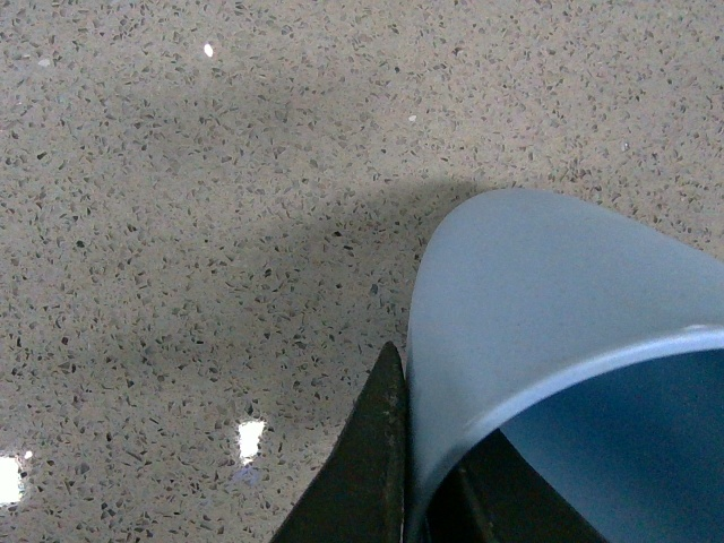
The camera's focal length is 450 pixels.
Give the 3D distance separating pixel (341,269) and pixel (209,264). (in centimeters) Somewhere around 4.7 centimeters.
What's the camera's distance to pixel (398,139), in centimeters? About 17.4 centimeters from the camera.
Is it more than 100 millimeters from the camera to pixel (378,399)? No
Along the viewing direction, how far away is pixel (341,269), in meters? That's 0.168 meters.
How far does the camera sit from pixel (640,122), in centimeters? About 18.6 centimeters from the camera.
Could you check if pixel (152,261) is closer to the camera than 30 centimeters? Yes
